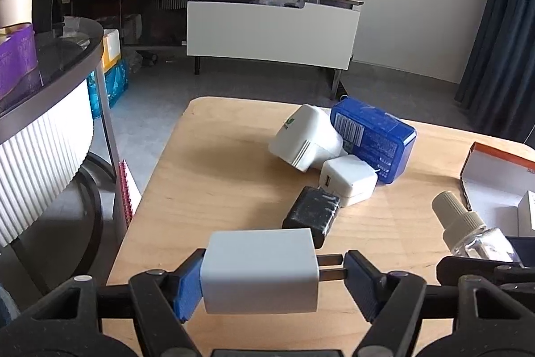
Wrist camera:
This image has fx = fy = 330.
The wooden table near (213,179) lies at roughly 30.2 cm from the camera.
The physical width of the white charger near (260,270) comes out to 4.7 cm.
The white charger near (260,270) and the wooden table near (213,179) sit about 18.5 cm from each other.
